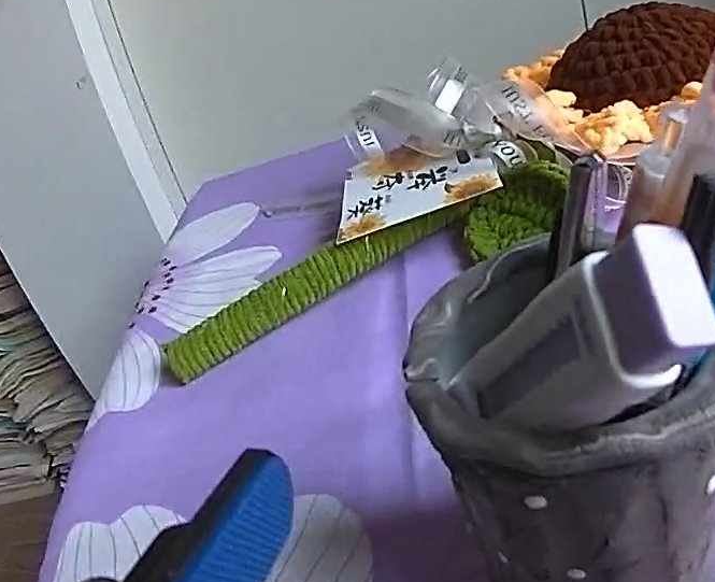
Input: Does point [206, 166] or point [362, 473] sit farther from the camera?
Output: point [206, 166]
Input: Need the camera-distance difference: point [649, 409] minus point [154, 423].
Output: -22 centimetres
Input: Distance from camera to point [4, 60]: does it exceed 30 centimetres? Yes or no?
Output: yes
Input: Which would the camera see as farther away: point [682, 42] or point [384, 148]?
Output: point [384, 148]
